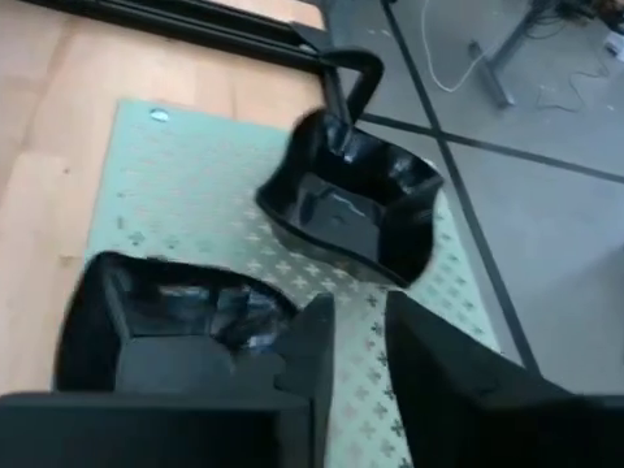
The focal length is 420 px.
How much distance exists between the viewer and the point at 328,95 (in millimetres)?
574

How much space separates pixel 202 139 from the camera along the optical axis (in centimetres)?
25.2

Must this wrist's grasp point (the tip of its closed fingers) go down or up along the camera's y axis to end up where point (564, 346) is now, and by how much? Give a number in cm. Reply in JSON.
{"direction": "down", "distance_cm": 43.6}

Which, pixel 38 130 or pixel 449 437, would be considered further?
pixel 38 130

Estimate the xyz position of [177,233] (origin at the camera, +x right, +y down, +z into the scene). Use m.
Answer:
(-0.067, 0.000, 0.208)

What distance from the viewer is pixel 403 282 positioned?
0.199 meters

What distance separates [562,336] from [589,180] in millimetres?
1361

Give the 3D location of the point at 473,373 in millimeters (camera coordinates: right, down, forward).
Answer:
(25, 21, 63)

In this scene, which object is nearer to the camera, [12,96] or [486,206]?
[12,96]

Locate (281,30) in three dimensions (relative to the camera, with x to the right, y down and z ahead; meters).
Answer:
(-0.043, -0.289, 0.594)

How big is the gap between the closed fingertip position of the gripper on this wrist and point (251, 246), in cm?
11.9

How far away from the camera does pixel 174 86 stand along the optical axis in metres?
0.487

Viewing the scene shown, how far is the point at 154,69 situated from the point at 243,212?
348 mm

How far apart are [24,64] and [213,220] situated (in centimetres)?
35.7

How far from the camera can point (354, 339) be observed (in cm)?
20.8

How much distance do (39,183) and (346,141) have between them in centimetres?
26.9

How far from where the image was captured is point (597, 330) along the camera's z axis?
1.792 m

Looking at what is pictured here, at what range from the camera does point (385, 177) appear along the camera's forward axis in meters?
0.258

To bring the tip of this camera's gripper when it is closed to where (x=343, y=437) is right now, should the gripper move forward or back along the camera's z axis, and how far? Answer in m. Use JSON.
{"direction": "forward", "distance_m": 0.069}

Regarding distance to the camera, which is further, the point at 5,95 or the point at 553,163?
the point at 553,163

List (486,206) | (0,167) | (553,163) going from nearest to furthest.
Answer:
(0,167) < (486,206) < (553,163)

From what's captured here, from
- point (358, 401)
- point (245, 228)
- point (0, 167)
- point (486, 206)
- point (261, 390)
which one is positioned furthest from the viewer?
point (486, 206)

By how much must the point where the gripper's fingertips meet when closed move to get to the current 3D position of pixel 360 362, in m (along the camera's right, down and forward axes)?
(0.012, 0.043, 0.094)

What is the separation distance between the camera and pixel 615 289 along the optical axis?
201.7 cm

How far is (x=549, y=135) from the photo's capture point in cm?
272.4

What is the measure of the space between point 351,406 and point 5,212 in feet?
1.009

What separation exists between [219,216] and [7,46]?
15.09 inches
